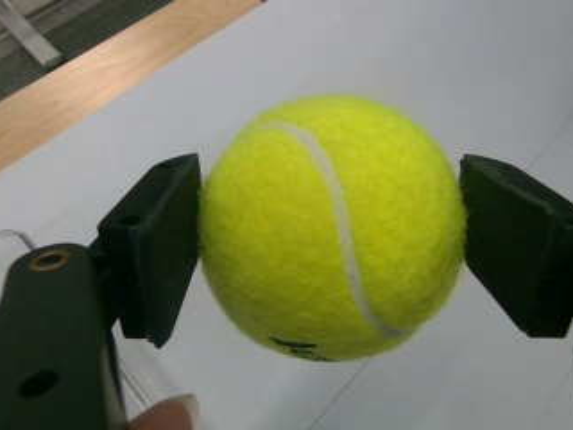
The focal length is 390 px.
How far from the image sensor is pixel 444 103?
1.076 feet

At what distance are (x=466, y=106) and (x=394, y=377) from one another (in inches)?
9.12

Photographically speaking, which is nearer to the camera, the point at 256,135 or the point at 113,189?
the point at 256,135

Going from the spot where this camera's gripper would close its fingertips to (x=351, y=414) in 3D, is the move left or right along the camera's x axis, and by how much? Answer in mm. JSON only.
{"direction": "right", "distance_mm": 28}

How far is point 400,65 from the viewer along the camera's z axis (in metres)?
0.351

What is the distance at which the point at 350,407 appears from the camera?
0.728 ft

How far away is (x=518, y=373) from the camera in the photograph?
22.7cm

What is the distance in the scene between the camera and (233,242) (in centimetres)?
7.0

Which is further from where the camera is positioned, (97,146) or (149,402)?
(97,146)

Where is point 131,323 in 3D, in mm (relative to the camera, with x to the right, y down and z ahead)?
(-30, 21, 77)

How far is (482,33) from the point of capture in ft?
1.210

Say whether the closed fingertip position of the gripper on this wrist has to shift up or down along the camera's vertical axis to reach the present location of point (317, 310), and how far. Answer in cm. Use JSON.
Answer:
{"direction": "down", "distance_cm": 2.1}

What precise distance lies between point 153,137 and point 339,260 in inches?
11.57

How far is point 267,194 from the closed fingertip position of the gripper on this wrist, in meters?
0.042

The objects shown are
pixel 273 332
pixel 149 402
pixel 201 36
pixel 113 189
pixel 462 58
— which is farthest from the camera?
pixel 201 36

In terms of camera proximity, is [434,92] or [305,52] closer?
[434,92]

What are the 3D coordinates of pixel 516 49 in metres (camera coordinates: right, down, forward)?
(0.219, -0.157, 0.357)

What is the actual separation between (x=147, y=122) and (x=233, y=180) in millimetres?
289

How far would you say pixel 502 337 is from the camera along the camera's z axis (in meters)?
0.237

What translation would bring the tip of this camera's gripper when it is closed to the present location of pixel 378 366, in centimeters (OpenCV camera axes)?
(4.6, 9.6, 12.5)

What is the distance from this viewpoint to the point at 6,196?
0.305 m

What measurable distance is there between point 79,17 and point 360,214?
6.034 feet

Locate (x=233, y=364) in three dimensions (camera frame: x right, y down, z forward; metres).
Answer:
(-0.032, 0.090, 0.236)

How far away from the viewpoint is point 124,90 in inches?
15.12

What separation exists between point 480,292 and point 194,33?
37.6cm

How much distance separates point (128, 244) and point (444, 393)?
0.220 metres

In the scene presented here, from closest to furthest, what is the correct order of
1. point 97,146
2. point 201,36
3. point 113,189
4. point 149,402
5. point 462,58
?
point 149,402, point 113,189, point 97,146, point 462,58, point 201,36
